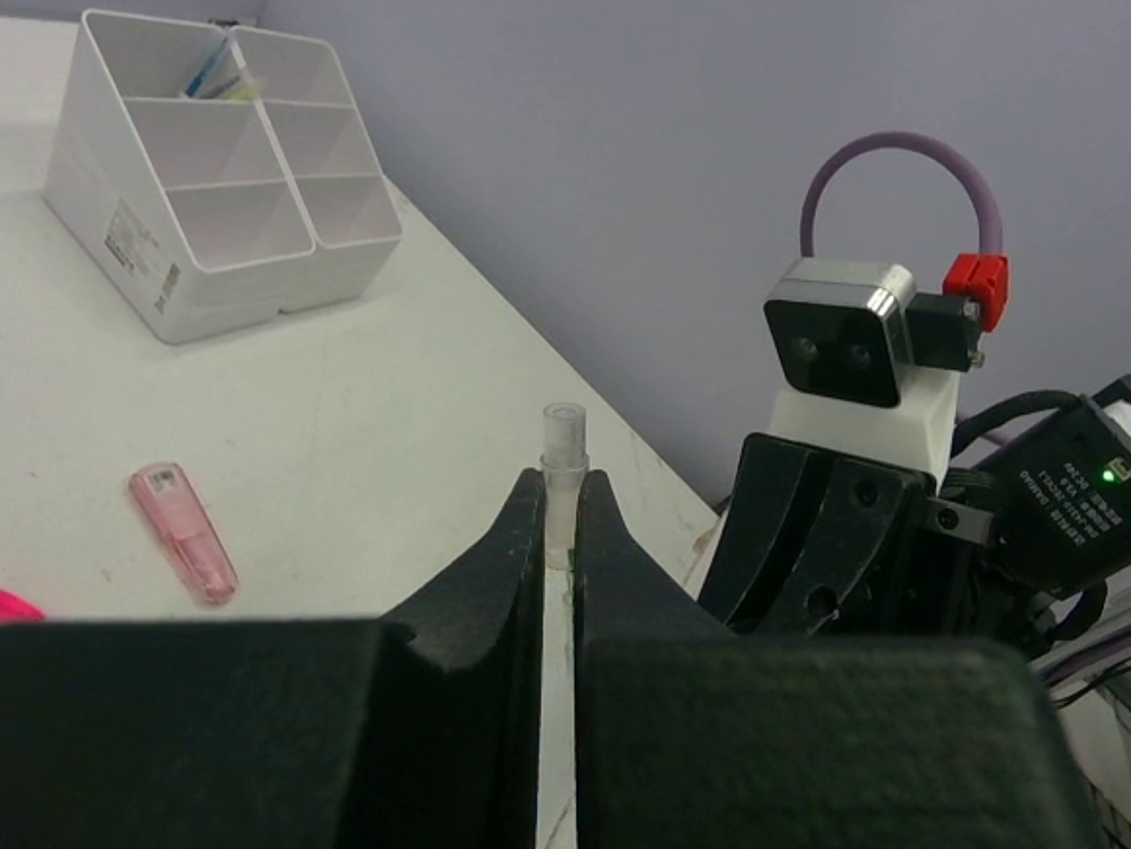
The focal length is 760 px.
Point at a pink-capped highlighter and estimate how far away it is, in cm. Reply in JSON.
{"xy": [164, 491], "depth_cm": 40.5}
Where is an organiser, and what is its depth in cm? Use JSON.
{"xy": [228, 217], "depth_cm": 49.5}
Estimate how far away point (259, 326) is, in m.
0.541
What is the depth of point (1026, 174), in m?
0.601
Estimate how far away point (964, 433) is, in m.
0.288
